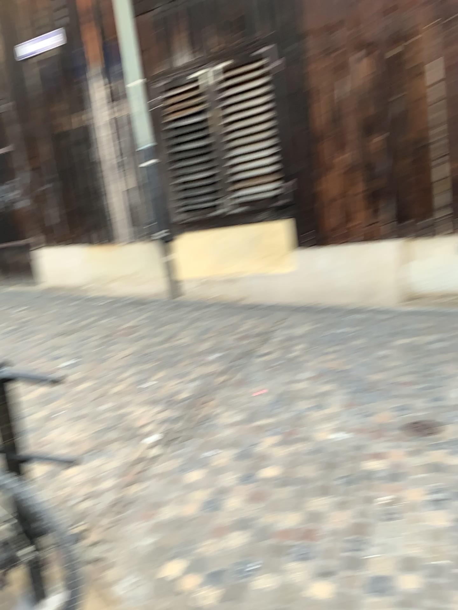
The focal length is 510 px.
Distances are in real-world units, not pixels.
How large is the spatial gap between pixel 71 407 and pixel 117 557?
1669 millimetres

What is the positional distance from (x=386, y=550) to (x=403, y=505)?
311 millimetres

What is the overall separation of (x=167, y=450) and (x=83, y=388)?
130 centimetres

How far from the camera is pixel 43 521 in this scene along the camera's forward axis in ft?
5.48

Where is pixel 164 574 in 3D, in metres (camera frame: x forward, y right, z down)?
(2.11, -0.27, 1.12)

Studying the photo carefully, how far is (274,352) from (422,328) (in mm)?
1393

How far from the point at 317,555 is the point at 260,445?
97 cm

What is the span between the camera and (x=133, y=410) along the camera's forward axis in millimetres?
3666

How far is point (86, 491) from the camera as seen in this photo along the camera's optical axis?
2.72 meters

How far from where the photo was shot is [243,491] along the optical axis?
2.60 meters

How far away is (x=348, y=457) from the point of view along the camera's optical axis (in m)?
2.77

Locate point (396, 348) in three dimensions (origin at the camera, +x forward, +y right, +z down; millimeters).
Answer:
(4312, 1405, 378)

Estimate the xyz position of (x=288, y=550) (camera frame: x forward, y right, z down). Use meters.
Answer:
(2.14, 0.25, 1.04)

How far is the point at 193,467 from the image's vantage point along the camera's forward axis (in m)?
2.88

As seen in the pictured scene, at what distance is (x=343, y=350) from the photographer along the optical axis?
175 inches

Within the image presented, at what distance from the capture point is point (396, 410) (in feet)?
10.6

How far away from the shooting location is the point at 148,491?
269cm
